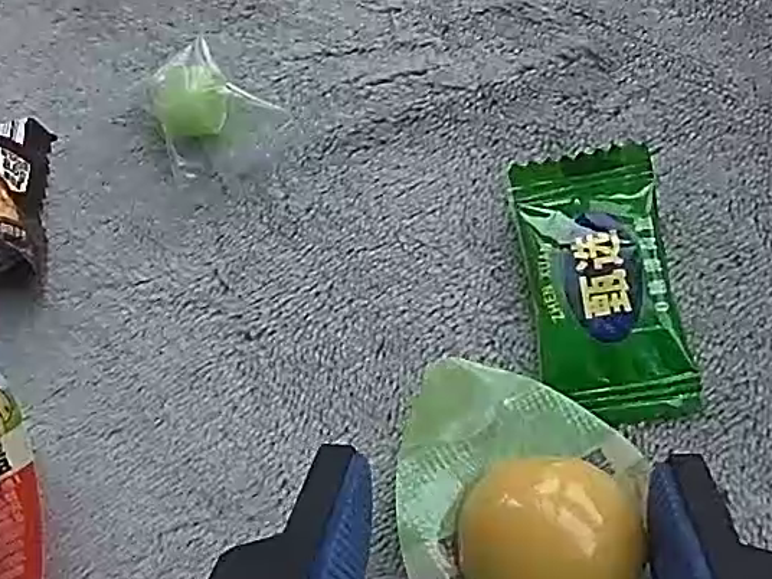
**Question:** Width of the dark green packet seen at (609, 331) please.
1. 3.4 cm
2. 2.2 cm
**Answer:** 2

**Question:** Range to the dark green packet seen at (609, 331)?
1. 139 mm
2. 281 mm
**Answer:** 1

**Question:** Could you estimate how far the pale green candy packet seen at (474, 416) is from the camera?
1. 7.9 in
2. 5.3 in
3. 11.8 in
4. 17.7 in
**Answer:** 2

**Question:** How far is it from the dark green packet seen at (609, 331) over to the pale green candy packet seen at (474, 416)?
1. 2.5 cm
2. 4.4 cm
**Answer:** 1

